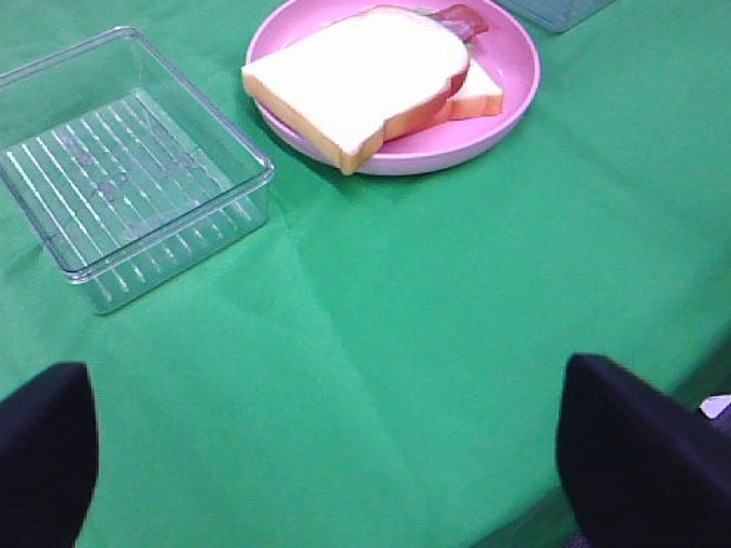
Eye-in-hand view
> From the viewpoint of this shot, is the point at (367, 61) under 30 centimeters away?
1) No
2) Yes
1)
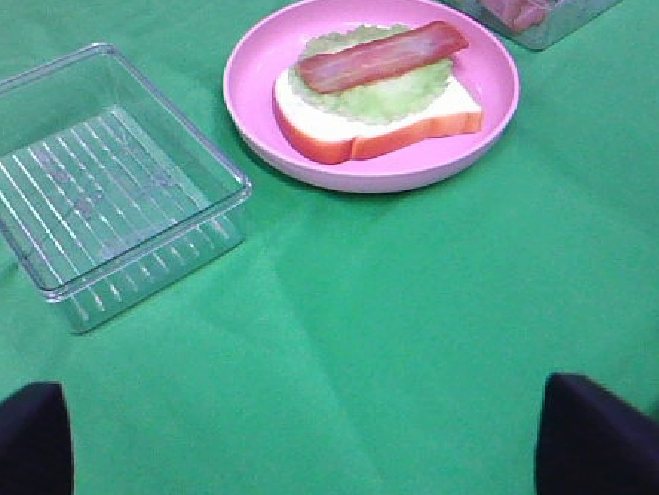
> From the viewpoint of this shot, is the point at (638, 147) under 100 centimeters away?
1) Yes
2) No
1)
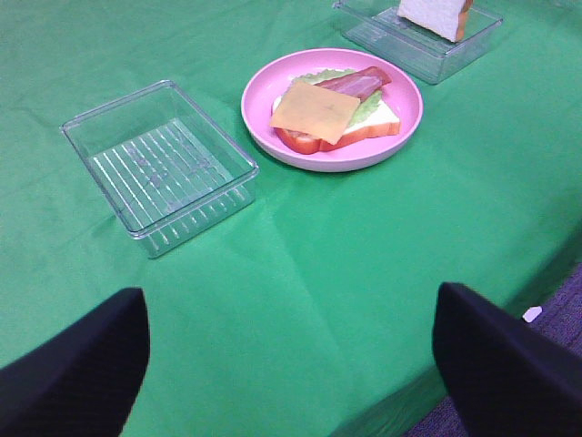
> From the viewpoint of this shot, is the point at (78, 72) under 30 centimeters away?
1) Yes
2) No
2)
